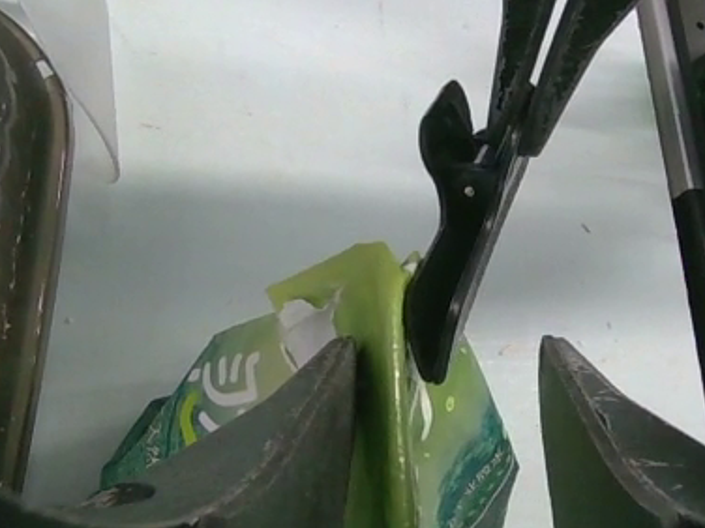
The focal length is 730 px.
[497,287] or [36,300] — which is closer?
[36,300]

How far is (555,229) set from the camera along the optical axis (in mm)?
390

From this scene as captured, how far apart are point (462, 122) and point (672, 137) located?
12.56 inches

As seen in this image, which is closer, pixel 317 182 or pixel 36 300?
pixel 36 300

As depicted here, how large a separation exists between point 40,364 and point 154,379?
0.068m

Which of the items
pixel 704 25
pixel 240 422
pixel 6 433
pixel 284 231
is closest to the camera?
pixel 240 422

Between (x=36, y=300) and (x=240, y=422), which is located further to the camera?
(x=36, y=300)

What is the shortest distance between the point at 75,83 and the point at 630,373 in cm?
29.2

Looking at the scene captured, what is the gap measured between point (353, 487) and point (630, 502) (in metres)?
0.048

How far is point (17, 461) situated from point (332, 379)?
0.164 m

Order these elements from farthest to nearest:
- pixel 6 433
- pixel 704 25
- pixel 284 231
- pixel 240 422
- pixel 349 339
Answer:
1. pixel 704 25
2. pixel 284 231
3. pixel 6 433
4. pixel 349 339
5. pixel 240 422

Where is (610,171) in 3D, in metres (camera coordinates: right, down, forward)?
(0.151, -0.054, 0.412)

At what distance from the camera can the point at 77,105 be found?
0.288m

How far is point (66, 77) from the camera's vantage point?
288 millimetres

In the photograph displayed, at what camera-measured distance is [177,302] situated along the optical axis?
331 mm

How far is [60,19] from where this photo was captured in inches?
12.10

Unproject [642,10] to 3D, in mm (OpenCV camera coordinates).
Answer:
(192, -170, 464)

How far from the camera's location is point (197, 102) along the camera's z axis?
0.365m

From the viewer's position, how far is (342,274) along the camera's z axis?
0.157m

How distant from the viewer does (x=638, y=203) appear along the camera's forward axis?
40.9cm

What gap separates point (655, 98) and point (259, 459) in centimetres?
42.4

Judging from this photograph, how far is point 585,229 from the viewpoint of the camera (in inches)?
15.52

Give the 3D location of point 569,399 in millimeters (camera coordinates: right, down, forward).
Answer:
(33, 21, 107)
